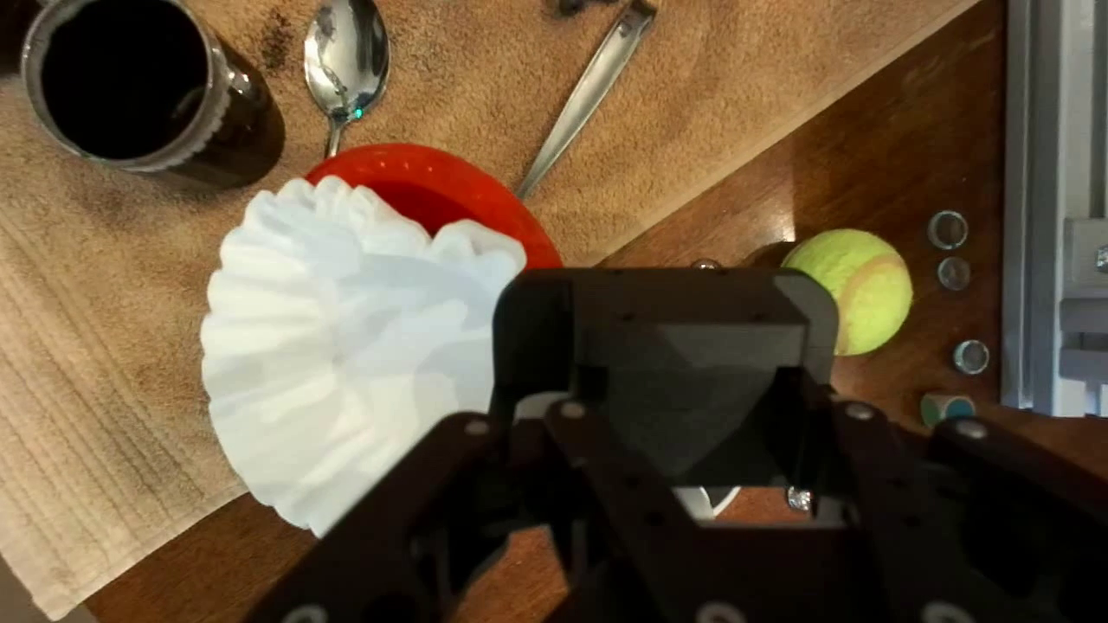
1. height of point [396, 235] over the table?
About 0.122 metres.
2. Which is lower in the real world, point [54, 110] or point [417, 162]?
Point [54, 110].
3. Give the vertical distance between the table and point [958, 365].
About 0.000 metres.
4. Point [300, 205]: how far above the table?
About 0.109 metres.
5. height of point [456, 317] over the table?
About 0.122 metres.
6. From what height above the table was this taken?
About 0.346 metres.
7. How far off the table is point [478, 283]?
About 0.126 metres.
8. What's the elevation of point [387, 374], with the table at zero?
About 0.105 metres.
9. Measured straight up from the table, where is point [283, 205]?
About 0.106 metres.
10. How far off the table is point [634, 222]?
About 0.000 metres.
